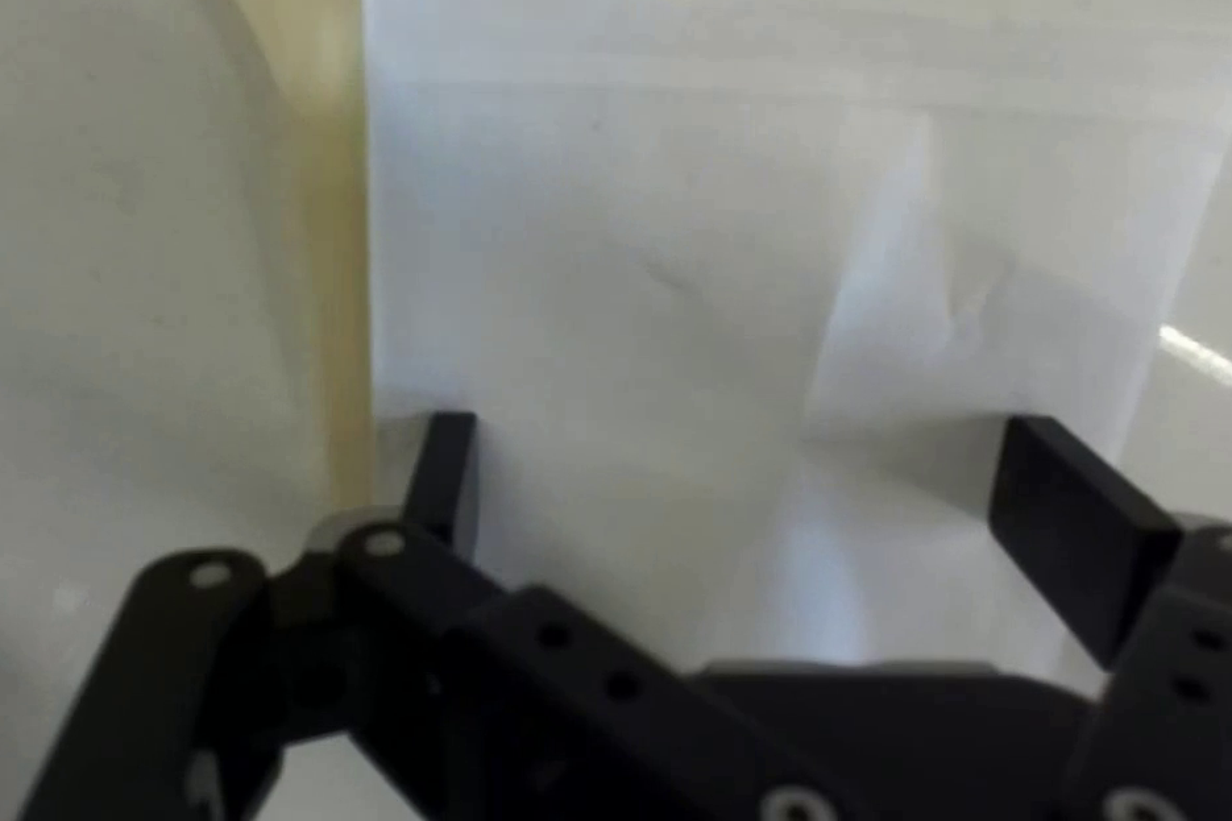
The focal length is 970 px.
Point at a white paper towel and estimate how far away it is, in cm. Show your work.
Pixel: (782, 229)
Edge pixels: (374, 315), (1152, 348)
Size in the image = √((1152 − 374)² + (348 − 315)²) = 779 px
True size ≈ 12.0 cm
Depth = focal length × true size ÷ size in the image = 970 × 12.0 ÷ 779 = 14.9 cm
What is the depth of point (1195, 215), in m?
0.142
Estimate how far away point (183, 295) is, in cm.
15.3
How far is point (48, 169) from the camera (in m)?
0.146
